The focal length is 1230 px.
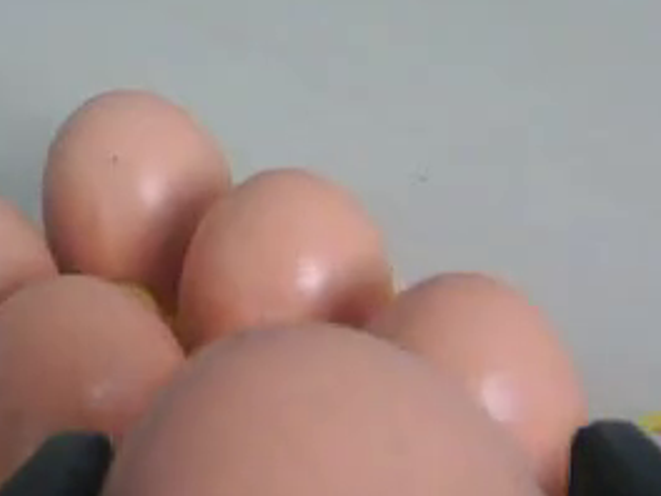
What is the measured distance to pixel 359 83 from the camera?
386 millimetres

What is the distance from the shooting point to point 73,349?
20.1cm

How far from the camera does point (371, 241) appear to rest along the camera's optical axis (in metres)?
0.229

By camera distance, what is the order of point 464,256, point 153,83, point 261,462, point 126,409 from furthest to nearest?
1. point 153,83
2. point 464,256
3. point 126,409
4. point 261,462

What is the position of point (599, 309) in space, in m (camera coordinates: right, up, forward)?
(0.065, -0.015, 0.299)

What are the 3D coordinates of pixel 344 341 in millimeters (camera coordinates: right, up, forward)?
(1, -8, 108)

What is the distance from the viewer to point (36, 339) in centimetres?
20.3

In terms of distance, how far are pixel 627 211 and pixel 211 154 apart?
4.82 inches

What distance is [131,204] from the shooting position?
9.81 inches

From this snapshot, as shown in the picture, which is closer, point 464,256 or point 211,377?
point 211,377

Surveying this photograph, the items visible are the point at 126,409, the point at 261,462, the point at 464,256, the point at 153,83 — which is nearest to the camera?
the point at 261,462

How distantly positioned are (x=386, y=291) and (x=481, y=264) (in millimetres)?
89

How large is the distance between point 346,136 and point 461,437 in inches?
10.55

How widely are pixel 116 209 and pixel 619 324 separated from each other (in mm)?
124

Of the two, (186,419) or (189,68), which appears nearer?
(186,419)

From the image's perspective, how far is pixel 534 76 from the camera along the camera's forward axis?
0.378m

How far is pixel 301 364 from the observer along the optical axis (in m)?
0.104

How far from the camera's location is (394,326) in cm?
20.3

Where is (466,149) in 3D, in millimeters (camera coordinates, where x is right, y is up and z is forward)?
(39, 28, 354)

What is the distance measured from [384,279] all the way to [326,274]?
1.4 centimetres

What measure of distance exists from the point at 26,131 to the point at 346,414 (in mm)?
308

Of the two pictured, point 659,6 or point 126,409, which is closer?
point 126,409

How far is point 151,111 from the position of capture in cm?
25.6
